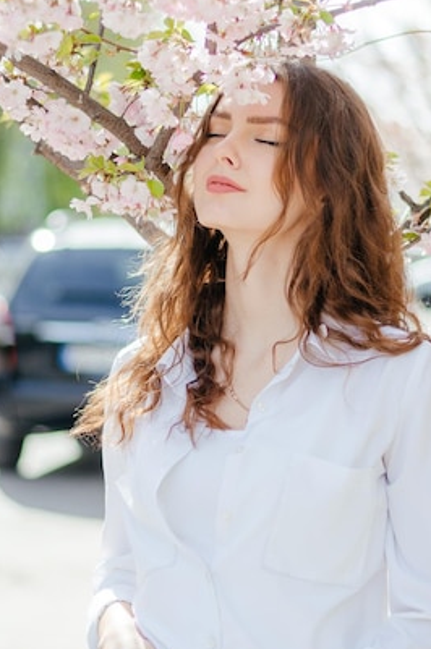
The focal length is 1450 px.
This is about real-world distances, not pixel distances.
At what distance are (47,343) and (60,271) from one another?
0.60 meters

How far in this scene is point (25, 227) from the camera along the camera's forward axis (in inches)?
2319

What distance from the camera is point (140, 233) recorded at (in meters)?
2.64

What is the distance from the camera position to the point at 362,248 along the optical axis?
226 cm

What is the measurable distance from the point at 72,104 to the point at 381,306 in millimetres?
640

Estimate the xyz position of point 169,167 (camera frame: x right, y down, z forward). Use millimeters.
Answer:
(-79, -268, 2467)

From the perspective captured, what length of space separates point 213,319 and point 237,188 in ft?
0.89

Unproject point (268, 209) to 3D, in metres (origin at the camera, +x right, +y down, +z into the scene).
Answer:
(0.08, -0.17, 2.19)

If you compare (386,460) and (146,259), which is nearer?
(386,460)

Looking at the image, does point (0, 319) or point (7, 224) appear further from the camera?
point (7, 224)

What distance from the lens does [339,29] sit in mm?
2243

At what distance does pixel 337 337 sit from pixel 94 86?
2.84 feet

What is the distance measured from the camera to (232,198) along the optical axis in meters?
2.18

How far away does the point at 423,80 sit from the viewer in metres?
13.4

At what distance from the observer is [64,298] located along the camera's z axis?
9.64 m

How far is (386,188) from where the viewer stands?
7.61 feet

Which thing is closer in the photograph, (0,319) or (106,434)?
(106,434)

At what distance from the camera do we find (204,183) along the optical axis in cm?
220

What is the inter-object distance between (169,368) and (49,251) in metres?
7.75

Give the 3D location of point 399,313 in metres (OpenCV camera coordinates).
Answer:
(0.28, -0.02, 2.22)

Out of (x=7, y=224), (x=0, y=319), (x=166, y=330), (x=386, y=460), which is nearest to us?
(x=386, y=460)

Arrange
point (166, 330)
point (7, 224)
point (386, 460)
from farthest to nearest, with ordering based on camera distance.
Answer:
1. point (7, 224)
2. point (166, 330)
3. point (386, 460)

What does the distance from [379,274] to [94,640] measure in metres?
0.71
